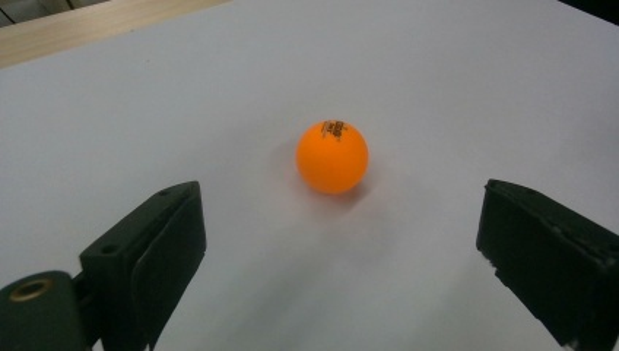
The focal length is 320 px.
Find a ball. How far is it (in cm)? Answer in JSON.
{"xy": [332, 157], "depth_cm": 15.8}
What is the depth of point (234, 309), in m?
0.147
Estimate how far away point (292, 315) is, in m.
0.147
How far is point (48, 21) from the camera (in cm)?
29.8
